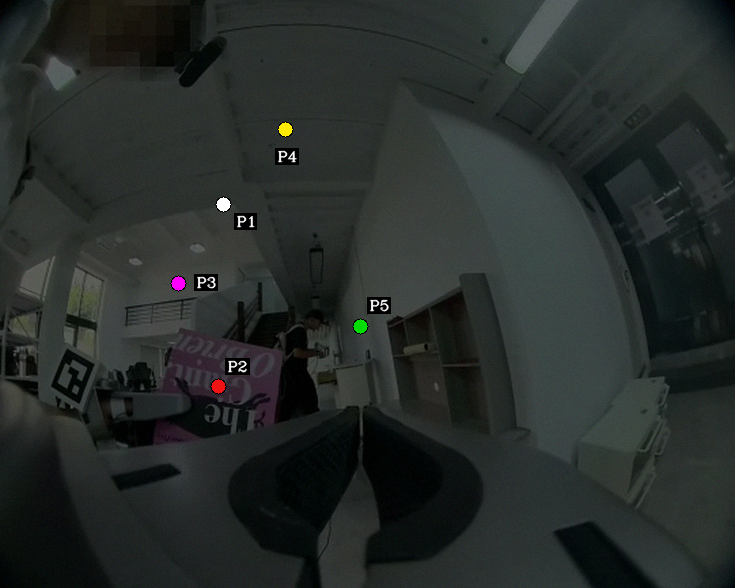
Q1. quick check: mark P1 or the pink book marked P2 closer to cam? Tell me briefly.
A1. The pink book marked P2, by the look of it.

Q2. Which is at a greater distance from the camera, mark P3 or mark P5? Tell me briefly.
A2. I'd go with mark P3.

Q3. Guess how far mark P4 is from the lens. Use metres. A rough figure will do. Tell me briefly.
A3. Estimated at 1.4 m.

